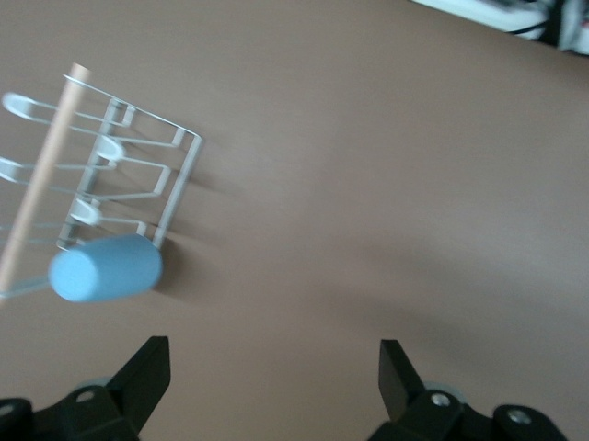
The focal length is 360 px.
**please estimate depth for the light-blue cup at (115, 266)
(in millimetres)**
The light-blue cup at (115, 266) sits 373 millimetres from the camera.

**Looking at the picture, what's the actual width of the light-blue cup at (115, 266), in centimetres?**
The true width of the light-blue cup at (115, 266) is 6.6 centimetres.

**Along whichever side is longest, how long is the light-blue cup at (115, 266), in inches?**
At its longest, the light-blue cup at (115, 266) measures roughly 4.9 inches.

